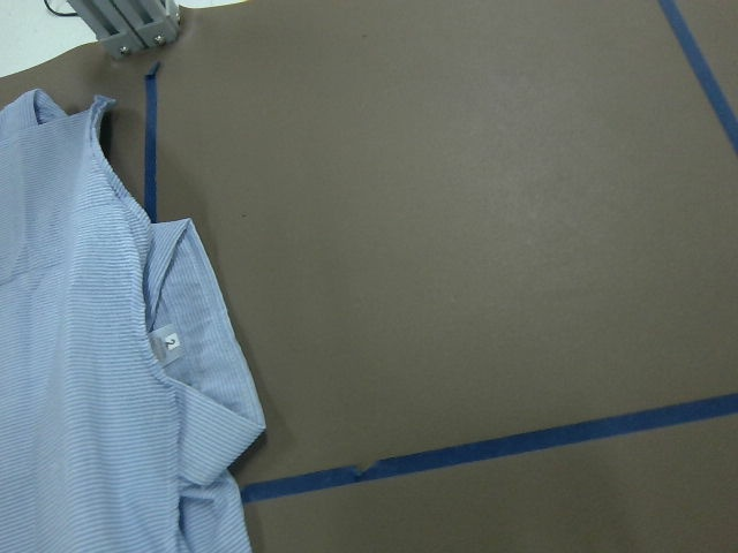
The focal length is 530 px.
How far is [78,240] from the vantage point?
400 mm

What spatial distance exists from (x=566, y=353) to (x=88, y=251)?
1.112 feet

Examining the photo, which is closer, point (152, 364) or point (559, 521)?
point (559, 521)

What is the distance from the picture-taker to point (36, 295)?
39.8 cm

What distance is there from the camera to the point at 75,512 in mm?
316

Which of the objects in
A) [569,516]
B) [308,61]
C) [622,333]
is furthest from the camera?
[308,61]

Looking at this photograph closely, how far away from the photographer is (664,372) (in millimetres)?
287

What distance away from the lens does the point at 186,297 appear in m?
0.364

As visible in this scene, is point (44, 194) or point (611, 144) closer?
point (611, 144)

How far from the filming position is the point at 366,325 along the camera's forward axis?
1.092 feet

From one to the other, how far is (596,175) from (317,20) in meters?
0.259

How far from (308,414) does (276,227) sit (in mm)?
132

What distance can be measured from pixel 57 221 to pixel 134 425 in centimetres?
18.9

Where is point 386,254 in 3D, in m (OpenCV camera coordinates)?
(0.011, -0.014, 0.348)

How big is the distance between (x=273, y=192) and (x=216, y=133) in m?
0.080

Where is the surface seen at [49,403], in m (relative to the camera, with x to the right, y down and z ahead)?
(-0.215, 0.087, 0.357)

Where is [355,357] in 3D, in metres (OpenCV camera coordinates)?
(-0.009, 0.051, 0.327)

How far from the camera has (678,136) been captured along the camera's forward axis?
0.336m

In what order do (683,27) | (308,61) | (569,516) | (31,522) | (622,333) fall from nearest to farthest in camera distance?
1. (569,516)
2. (622,333)
3. (31,522)
4. (683,27)
5. (308,61)

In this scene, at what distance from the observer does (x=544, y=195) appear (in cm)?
34.0

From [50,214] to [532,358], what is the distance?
37.8 centimetres

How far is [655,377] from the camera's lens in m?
0.288
